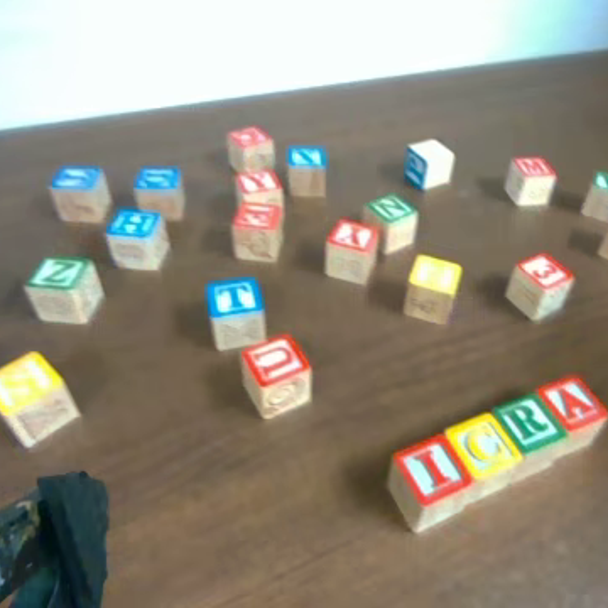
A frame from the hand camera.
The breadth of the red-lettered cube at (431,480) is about 3.9 centimetres.
